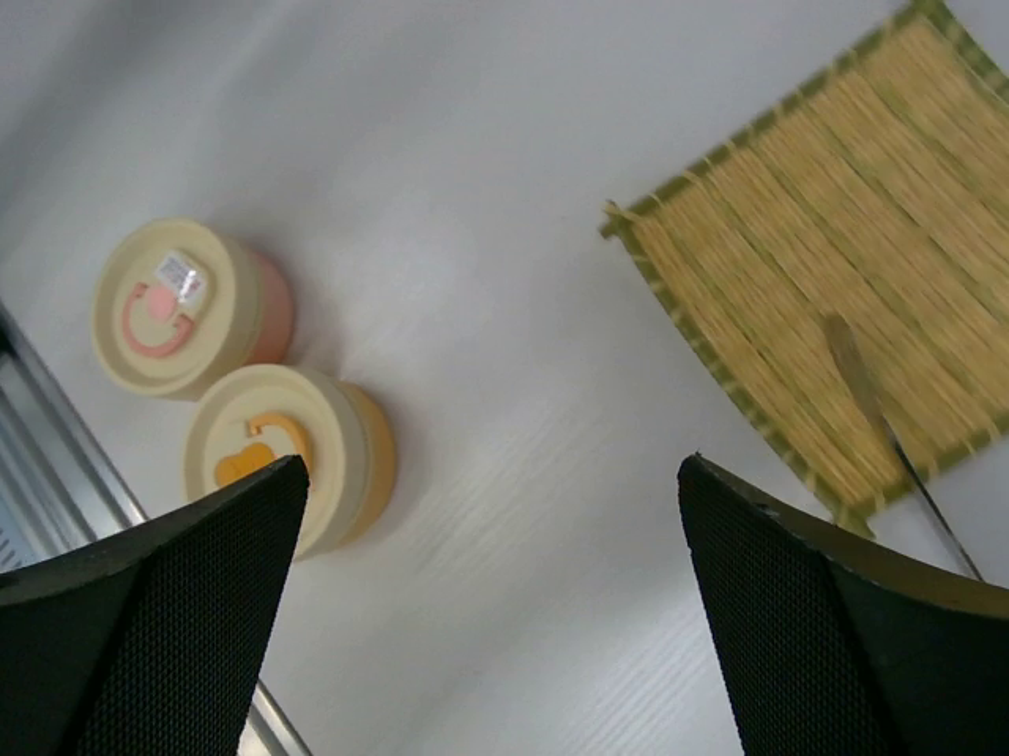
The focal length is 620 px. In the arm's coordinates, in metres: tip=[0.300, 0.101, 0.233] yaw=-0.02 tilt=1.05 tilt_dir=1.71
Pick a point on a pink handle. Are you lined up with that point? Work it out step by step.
Pink handle: at (183, 323)
Spot straight below the gripper: (590, 476)
Error right in the picture ≈ -0.242 m
Error up in the picture ≈ 0.091 m
Picture right, in the arm's axes = (cos(yaw), sin(yaw)) = (cos(-0.02), sin(-0.02)) = (1.000, -0.020)
Picture up, in the arm's axes = (-sin(yaw), cos(yaw)) = (0.020, 1.000)
Move = error right · picture right + error up · picture up = -0.242 · (1.000, -0.020) + 0.091 · (0.020, 1.000) = (-0.240, 0.096) m
New position = tip + move = (0.300, 0.101) + (-0.240, 0.096) = (0.060, 0.197) m
Distance to move = √((-0.240)² + 0.096²) = 0.258 m
Lined up (within 0.02 m)? 0.258 ≥ 0.02, so no
